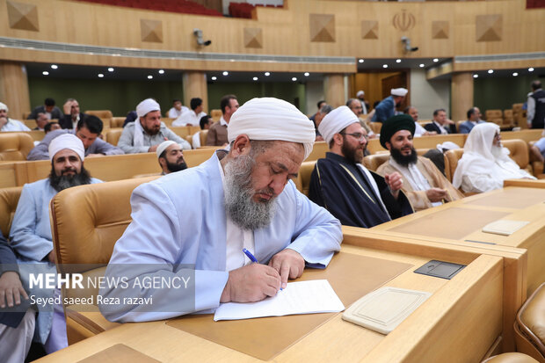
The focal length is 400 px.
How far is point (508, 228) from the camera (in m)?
1.757
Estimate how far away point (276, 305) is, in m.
1.094
